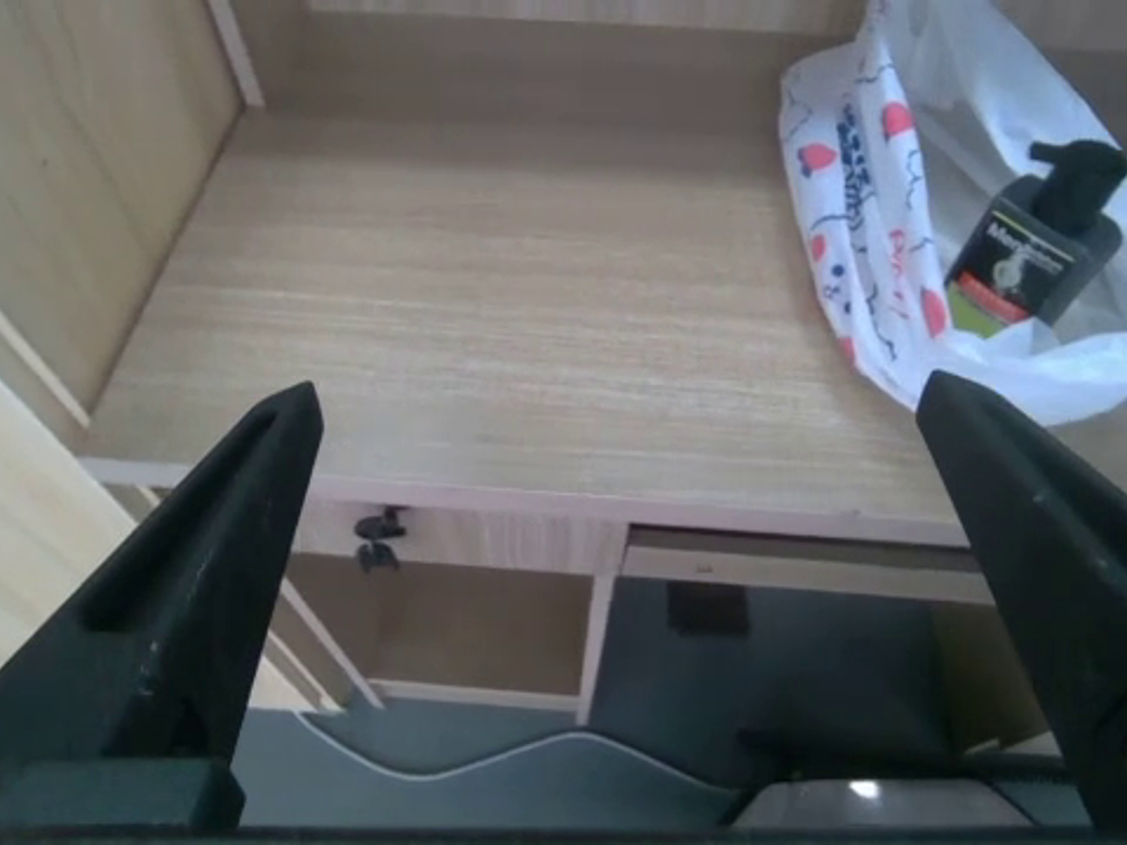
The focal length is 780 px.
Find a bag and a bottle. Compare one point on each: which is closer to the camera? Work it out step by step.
Bag: pixel (991, 104), depth ≈ 48.0 cm
Bottle: pixel (1048, 238), depth ≈ 38.4 cm
Compare the depths: 38.4 < 48.0
Answer: bottle
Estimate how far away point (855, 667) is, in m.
1.018
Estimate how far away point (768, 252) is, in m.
0.500
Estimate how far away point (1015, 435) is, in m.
0.109
